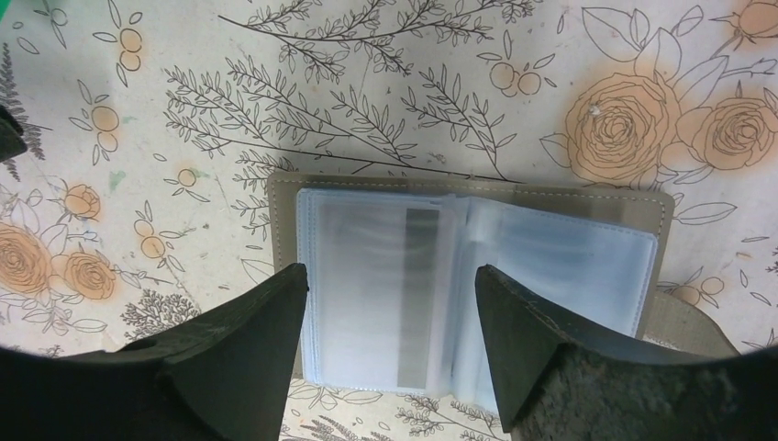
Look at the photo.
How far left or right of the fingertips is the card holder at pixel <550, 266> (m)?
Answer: 0.062 metres right to line up with the card holder at pixel <550, 266>.
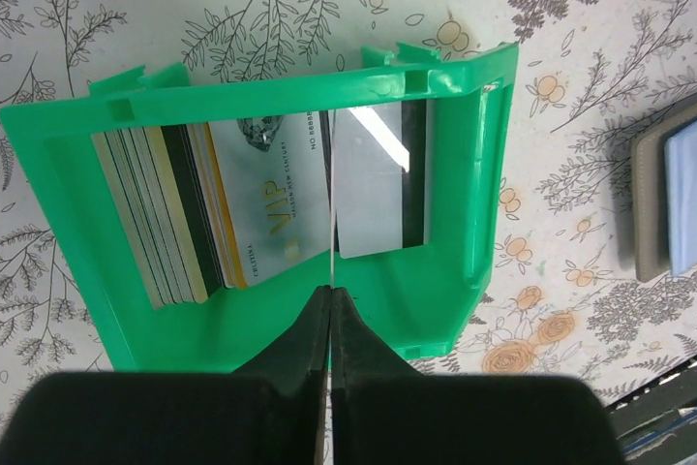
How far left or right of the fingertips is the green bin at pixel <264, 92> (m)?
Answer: 0.019 metres left to line up with the green bin at pixel <264, 92>.
